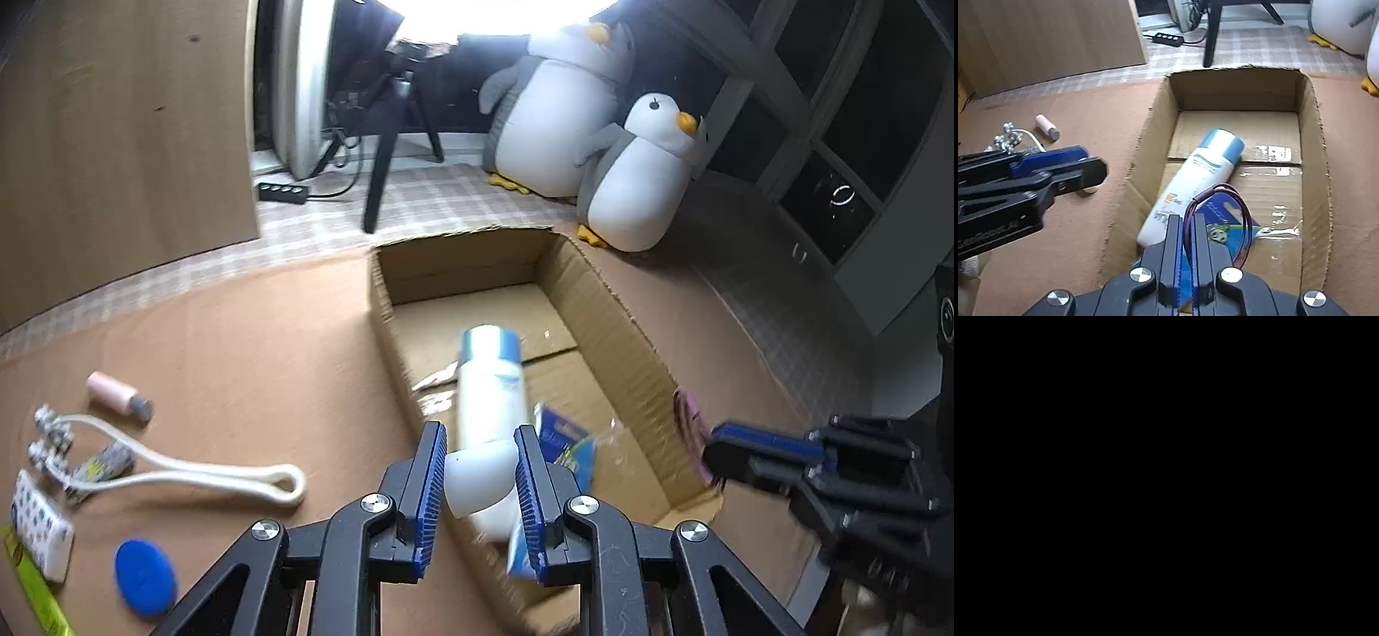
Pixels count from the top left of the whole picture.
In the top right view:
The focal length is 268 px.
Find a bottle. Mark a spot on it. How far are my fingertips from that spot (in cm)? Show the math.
Where the fingertips would meet: at (1187, 227), depth ≈ 12.9 cm
Bottle: at (1197, 174), depth ≈ 26.1 cm
Ahead = object depth - fingertip depth = 26.1 - 12.9 = 13.2 cm
Right of the fingertips ≈ 1.1 cm
Down from the fingertips ≈ -1.7 cm
Distance = sqrt(ahead^2 + right^2 + down^2) = sqrt(13.2^2 + 1.1^2 + (-1.7)^2) = 13.4 cm
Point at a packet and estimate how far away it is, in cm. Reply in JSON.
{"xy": [1228, 222], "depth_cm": 23.4}
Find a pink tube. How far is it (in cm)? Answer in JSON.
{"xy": [1046, 126], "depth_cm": 39.6}
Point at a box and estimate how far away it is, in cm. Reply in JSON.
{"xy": [1314, 156], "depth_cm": 23.5}
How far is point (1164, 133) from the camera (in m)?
0.312
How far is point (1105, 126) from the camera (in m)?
0.386
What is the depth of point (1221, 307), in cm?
6.7
